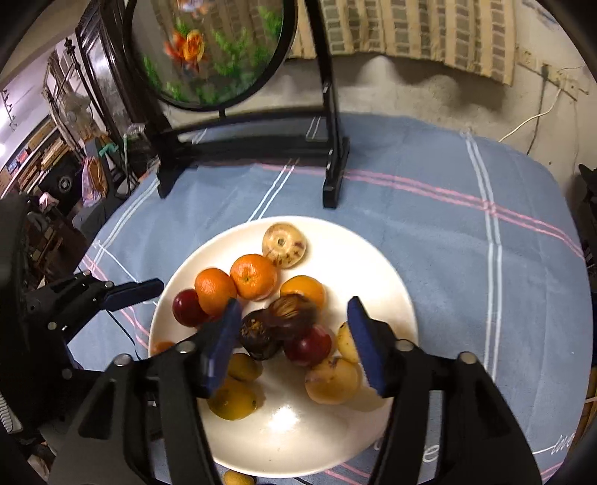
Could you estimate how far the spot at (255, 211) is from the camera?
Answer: Roughly 31.6 cm.
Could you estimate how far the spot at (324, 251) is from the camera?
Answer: Roughly 23.3 cm.
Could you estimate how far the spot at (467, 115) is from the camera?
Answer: Roughly 58.7 cm.
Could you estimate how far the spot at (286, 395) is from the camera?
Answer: Roughly 16.8 cm.
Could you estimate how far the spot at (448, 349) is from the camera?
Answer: Roughly 15.6 cm.
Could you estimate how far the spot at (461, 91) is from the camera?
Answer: Roughly 52.5 cm.
